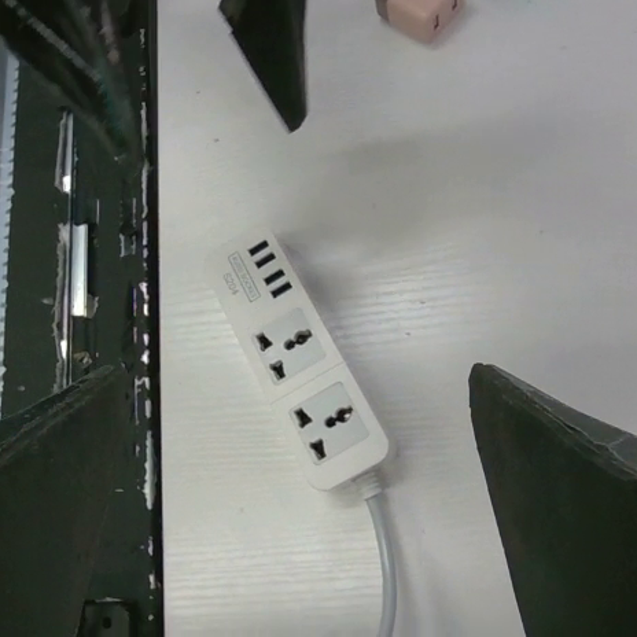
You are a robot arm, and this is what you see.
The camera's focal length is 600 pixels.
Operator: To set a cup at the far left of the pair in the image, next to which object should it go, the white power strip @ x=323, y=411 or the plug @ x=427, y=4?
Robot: The white power strip
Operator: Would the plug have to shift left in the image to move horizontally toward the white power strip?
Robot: Yes
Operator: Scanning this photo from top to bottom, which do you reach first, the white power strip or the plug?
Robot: The plug
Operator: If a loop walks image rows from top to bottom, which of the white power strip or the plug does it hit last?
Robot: The white power strip
